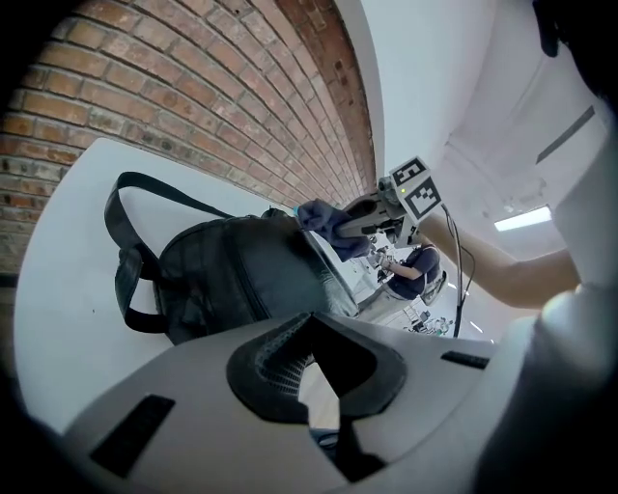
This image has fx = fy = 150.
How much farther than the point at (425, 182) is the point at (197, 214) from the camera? about 4.7 inches
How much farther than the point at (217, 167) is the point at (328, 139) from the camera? about 7.8 inches
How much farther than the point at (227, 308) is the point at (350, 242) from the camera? about 5.3 inches
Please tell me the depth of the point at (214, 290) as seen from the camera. about 6.5 inches
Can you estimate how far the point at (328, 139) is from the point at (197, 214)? about 26.6 inches
